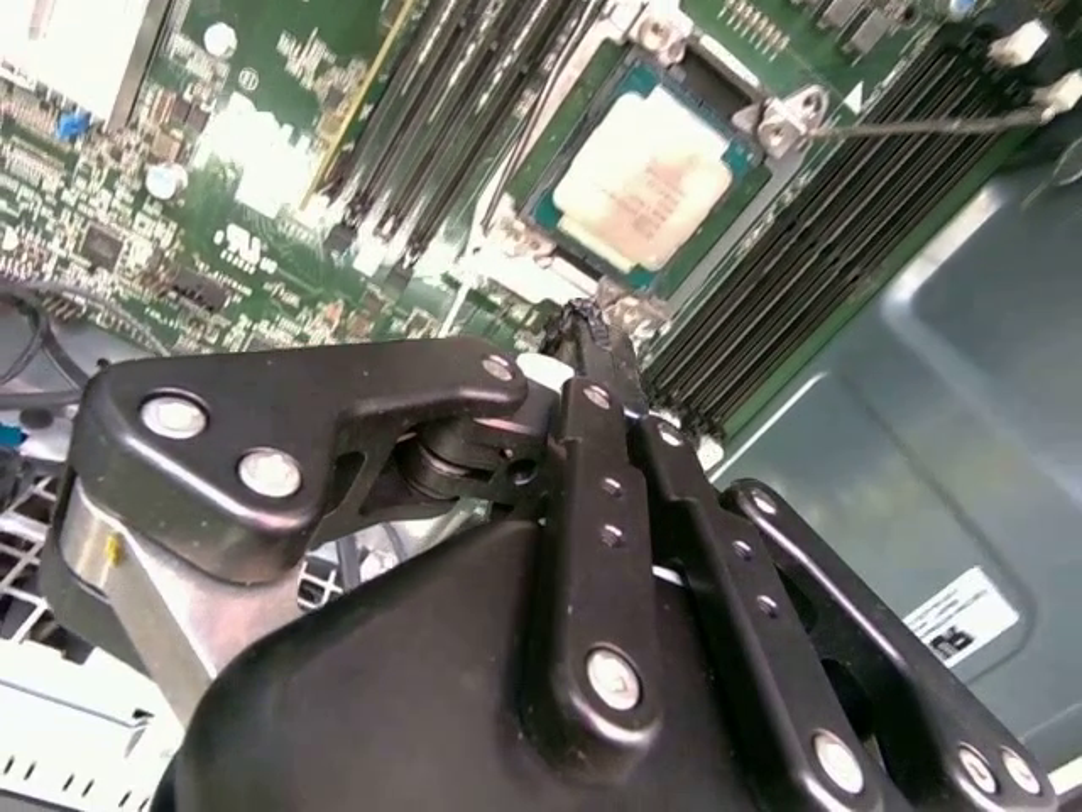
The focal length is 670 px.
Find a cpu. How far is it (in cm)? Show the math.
Pixel: (651, 178)
Endpoints: (591, 250), (695, 115)
Size in the image = √((695 - 591)² + (250 - 115)²) = 170 px
True size ≈ 4.9 cm
Distance from the camera = focal length · true size / size in the image = 670 · 4.9 / 170 = 19.3 cm
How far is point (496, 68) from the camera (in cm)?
18.9
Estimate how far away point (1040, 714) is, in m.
0.131
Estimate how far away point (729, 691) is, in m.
0.078
